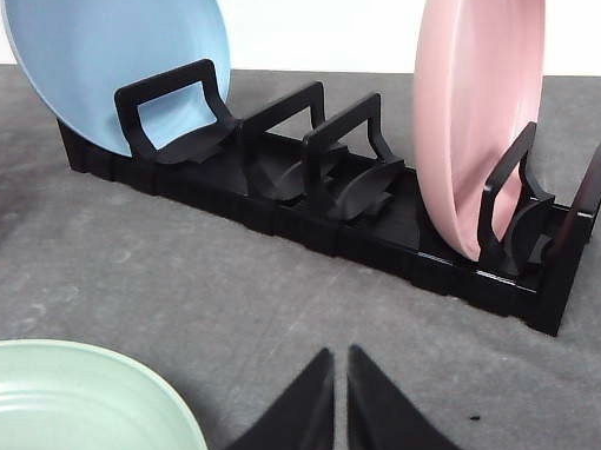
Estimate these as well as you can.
[request] Compute the depth of point (73, 204) in camera coordinates. In cm, please. Round it. Just the number.
[reply] 42
[request] Estimate depth: point (573, 78). In cm, please. Round it. Just the number.
[reply] 67
[request] Give me the range from the camera to point (332, 252). In cm, please. Round it. Just the number.
[reply] 35
[request] Identify whichever of point (315, 74) and point (79, 5) lies farther from the camera.
[reply] point (315, 74)
[request] Point (494, 397): more than 60 cm from the lens or not?
[reply] No.
[request] What is the distance between point (494, 397) and point (73, 204), measured point to point? In cm, please. Round it. Just the number.
[reply] 33
[request] What's the spatial distance between point (315, 74) and point (79, 5)? In cm, please. Round it. Just the number.
[reply] 32
